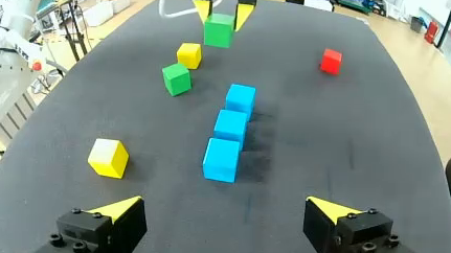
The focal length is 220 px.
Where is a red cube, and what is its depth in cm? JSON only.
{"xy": [332, 62], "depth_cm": 33.2}
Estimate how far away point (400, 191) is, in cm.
20.0
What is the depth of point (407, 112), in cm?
29.2
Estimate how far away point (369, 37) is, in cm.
48.1
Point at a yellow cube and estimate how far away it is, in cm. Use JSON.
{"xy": [108, 157], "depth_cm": 19.1}
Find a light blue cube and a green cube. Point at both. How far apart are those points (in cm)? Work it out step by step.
Light blue cube: at (222, 154), depth ≈ 20.1 cm
Green cube: at (176, 73), depth ≈ 28.2 cm
Difference in the image plane ≈ 11.4 cm
Depth difference = 28.2 - 20.1 = 8.1 cm
Straight-line distance = sqrt(difference in the image plane^2 + depth difference^2) = sqrt(11.4^2 + 8.1^2) = 14.0 cm
